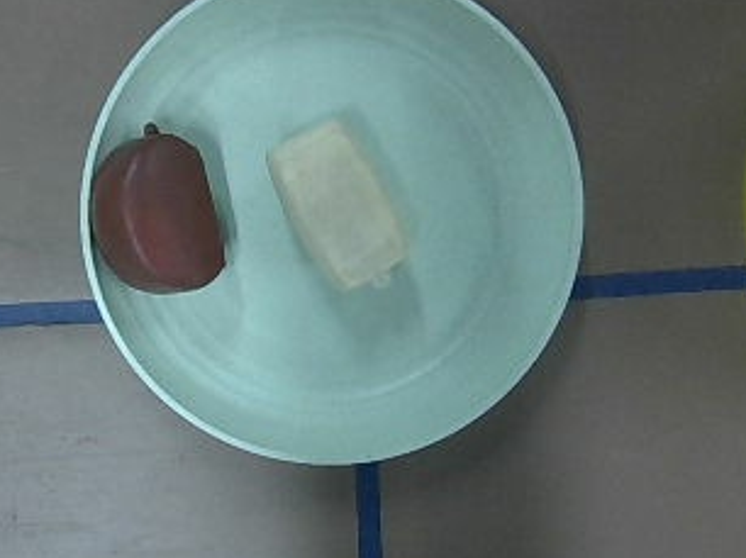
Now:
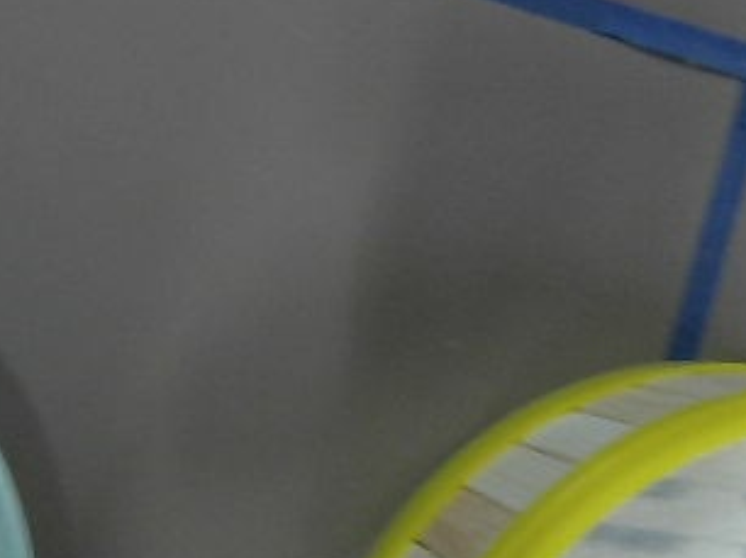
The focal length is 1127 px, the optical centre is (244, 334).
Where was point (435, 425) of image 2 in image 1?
out of view
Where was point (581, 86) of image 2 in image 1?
out of view
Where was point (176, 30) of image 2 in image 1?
out of view
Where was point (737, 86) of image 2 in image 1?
out of view
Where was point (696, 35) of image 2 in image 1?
out of view
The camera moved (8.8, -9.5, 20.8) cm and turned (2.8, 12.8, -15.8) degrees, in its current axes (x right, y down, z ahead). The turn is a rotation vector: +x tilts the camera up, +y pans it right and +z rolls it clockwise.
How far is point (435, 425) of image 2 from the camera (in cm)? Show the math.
In image 1: out of view, so can't triangulate
Estimated depth ≈ 30.2 cm
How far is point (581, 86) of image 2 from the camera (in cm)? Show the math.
In image 1: out of view, so can't triangulate
Estimated depth ≈ 30.3 cm
